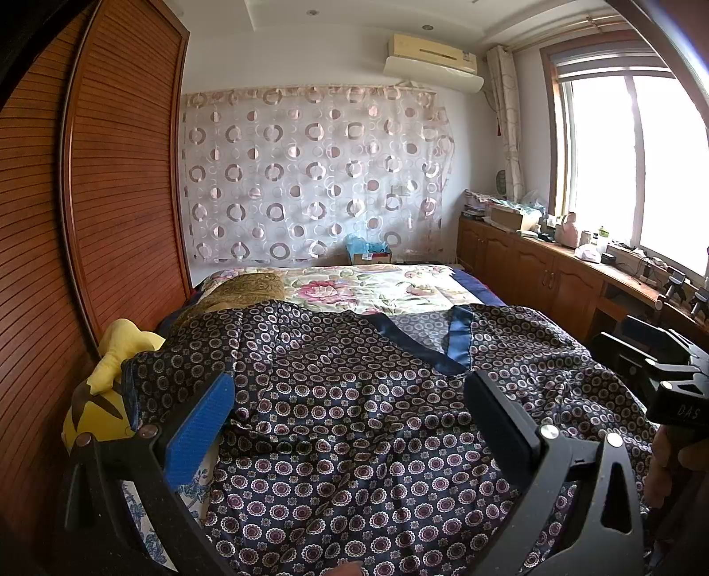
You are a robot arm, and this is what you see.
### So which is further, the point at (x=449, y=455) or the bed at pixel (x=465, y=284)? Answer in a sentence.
Between the point at (x=449, y=455) and the bed at pixel (x=465, y=284), the greater distance from the camera belongs to the bed at pixel (x=465, y=284).

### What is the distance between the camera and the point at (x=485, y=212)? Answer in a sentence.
The depth at the point at (x=485, y=212) is 193 cm.

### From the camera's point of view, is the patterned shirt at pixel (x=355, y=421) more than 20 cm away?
Yep.

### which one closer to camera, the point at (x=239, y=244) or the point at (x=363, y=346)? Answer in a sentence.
When the point at (x=239, y=244) and the point at (x=363, y=346) are compared by distance to the camera, the closer is the point at (x=363, y=346).

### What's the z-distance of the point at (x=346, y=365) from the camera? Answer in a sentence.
The point at (x=346, y=365) is at a depth of 35 cm.

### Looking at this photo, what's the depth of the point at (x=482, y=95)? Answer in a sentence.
Seen from the camera, the point at (x=482, y=95) lies at a depth of 179 cm.

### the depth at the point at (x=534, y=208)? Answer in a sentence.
The depth of the point at (x=534, y=208) is 162 cm.

